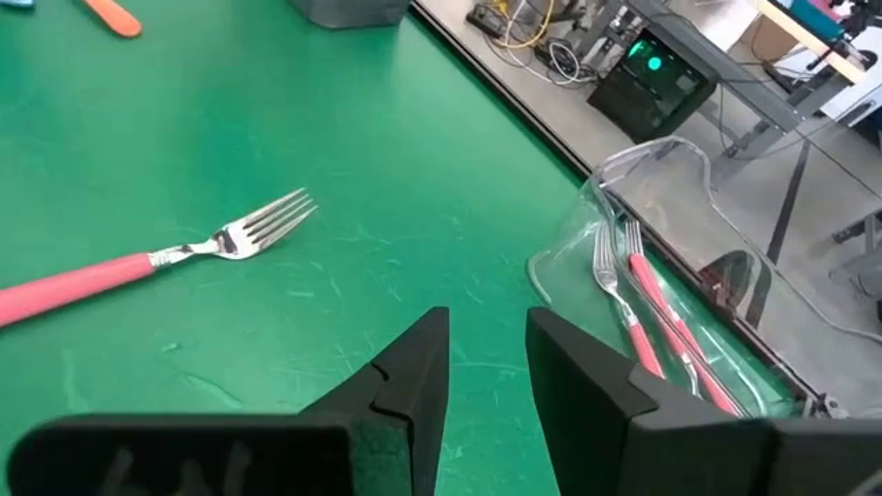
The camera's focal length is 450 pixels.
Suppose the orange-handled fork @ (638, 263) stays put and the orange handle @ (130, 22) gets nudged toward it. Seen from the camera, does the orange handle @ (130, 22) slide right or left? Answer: right
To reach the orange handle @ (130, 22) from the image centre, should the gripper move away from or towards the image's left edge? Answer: towards
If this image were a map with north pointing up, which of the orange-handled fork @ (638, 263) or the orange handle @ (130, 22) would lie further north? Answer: the orange handle
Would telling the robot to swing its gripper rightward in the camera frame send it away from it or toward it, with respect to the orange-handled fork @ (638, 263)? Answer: toward it
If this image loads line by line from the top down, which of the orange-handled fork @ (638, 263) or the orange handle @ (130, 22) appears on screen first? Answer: the orange handle
